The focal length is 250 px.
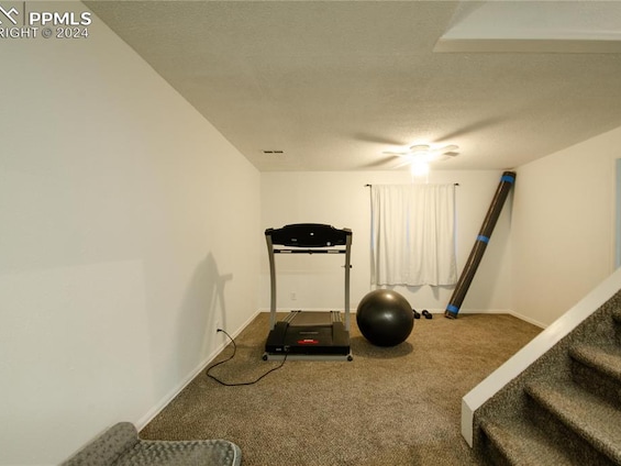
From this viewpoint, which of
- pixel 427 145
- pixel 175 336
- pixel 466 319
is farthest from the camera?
pixel 466 319

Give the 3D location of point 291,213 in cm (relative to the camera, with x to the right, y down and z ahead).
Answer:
(-32, -32, 404)

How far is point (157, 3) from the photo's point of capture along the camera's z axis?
1.12 m

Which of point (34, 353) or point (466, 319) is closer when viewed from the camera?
point (34, 353)

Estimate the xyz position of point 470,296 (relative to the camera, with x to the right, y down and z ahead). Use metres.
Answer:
(2.54, 1.01, 3.96)

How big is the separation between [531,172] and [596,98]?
1811mm

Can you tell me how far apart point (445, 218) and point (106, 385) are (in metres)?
4.27

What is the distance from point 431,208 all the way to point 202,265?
3416 mm

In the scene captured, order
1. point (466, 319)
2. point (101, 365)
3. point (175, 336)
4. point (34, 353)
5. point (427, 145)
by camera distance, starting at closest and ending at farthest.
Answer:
1. point (34, 353)
2. point (101, 365)
3. point (175, 336)
4. point (427, 145)
5. point (466, 319)

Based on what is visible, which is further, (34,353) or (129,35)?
(129,35)

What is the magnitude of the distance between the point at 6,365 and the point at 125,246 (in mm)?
649

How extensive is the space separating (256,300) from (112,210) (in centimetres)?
288

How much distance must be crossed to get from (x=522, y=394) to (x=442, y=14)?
6.59ft

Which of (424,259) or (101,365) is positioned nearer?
(101,365)

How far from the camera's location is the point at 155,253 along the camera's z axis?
1.60 m

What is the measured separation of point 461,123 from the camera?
2.38 metres

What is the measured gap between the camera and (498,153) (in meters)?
3.20

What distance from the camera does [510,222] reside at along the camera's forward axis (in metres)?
3.91

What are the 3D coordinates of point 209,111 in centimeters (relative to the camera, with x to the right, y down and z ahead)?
(-88, -105, 211)

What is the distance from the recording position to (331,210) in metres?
4.03

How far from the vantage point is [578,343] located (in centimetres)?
140

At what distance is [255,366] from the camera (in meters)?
2.25

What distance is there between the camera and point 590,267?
2.76m
